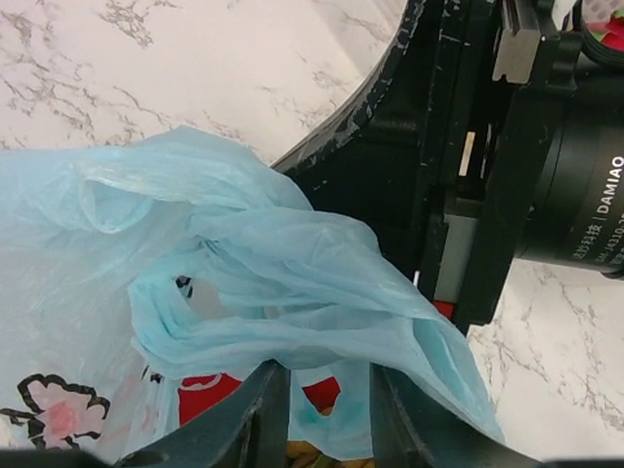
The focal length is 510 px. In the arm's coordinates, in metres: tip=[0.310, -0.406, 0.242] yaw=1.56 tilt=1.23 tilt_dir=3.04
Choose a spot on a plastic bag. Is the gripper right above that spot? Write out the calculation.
Plastic bag: pixel (85, 279)
Going straight down, the gripper lands at: (327, 363)
Error right in the image ≈ -0.076 m
Error up in the image ≈ 0.030 m
Image right, in the arm's axes = (cos(yaw), sin(yaw)) = (cos(1.56), sin(1.56)) = (0.011, 1.000)
Image up, in the arm's axes = (-sin(yaw), cos(yaw)) = (-1.000, 0.011)
Move = error right * image right + error up * image up = -0.076 * (0.011, 1.000) + 0.030 * (-1.000, 0.011) = (-0.031, -0.076) m
Target = tip + move = (0.310, -0.406) + (-0.031, -0.076) = (0.279, -0.482) m
Length of the move = sqrt((-0.031)^2 + (-0.076)^2) = 0.082 m
Lined up (within 0.02 m)? 0.082 >= 0.02, so no
